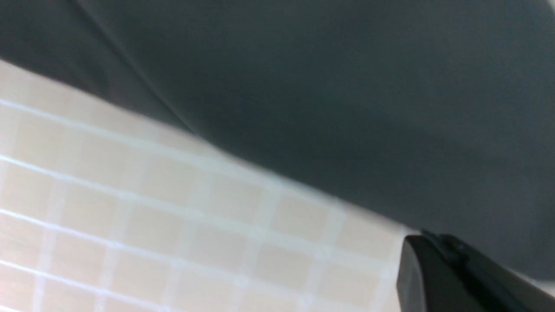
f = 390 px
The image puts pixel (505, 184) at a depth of 24 centimetres.
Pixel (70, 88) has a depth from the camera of 25 centimetres.
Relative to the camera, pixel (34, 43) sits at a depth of 25 centimetres.
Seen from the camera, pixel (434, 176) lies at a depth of 24 centimetres.
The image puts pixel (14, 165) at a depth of 27 centimetres.
